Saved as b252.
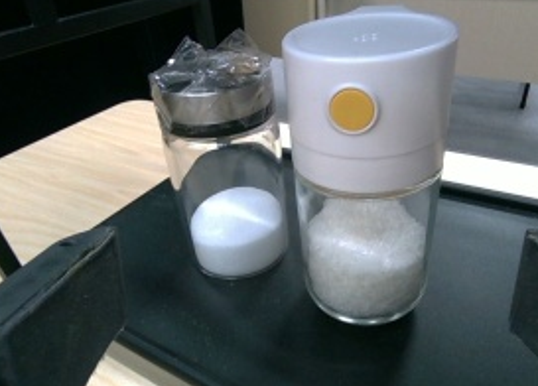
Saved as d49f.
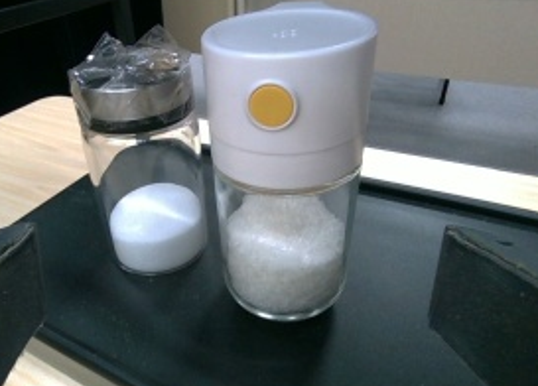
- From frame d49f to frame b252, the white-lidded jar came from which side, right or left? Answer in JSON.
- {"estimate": "left"}
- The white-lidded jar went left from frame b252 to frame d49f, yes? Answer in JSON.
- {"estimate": "yes"}
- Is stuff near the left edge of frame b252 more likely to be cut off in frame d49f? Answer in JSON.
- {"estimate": "yes"}
